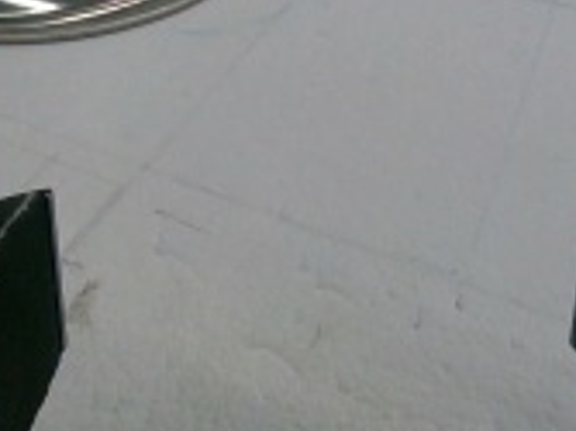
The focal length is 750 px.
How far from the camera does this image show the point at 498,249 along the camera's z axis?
0.16 metres

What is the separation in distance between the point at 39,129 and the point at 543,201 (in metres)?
0.12

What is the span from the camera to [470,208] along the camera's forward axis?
170 mm

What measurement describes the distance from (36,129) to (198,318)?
69mm

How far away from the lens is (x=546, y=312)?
5.95 inches

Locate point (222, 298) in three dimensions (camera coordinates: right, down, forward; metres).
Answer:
(-0.013, 0.016, 0.147)

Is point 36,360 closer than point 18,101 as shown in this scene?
Yes

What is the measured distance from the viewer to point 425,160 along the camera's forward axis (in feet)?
0.59

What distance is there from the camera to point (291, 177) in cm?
17.2

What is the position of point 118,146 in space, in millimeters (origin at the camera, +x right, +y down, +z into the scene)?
(-40, -16, 175)

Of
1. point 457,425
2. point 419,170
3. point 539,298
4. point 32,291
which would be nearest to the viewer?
point 32,291

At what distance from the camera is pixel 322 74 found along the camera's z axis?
0.20 meters

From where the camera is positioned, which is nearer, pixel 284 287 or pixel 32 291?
pixel 32 291

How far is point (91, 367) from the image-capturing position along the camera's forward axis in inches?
5.26

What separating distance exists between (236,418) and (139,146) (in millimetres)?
74

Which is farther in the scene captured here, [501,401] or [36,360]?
[501,401]

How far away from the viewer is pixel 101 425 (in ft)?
0.41

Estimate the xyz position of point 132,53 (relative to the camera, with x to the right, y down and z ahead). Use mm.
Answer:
(-43, -44, 202)

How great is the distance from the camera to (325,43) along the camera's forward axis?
0.21 metres

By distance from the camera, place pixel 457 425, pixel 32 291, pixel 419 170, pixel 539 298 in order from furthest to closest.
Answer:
pixel 419 170, pixel 539 298, pixel 457 425, pixel 32 291

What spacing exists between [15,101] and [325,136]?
7.8cm

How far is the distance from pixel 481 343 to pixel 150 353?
6.2 cm
